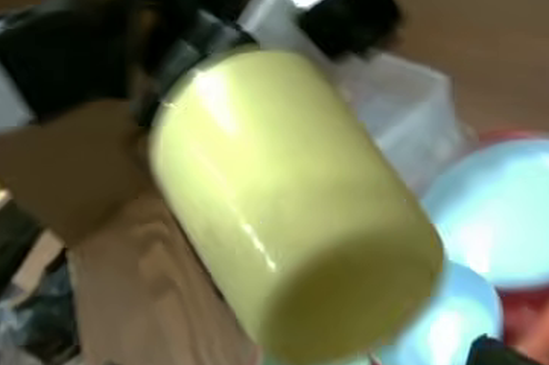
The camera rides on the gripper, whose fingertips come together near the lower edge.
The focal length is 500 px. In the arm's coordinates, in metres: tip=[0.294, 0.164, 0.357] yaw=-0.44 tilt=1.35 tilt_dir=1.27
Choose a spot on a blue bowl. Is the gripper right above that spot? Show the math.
Blue bowl: at (423, 358)
Going straight down, the gripper lands: below the image
Gap right in the image: about -0.023 m
Gap up in the image: about 0.195 m
Image right, in the arm's axes = (cos(yaw), sin(yaw)) = (cos(-0.44), sin(-0.44)) = (0.905, -0.426)
Image up, in the arm's axes = (-sin(yaw), cos(yaw)) = (0.426, 0.905)
Move = gap right * image right + gap up * image up = -0.023 * (0.905, -0.426) + 0.195 * (0.426, 0.905) = (0.062, 0.186) m
Goal = tip + move = (0.294, 0.164) + (0.062, 0.186) = (0.356, 0.350) m
Length of the move = sqrt(0.062^2 + 0.186^2) = 0.196 m
Lined up (within 0.02 m)? 0.196 >= 0.02, so no
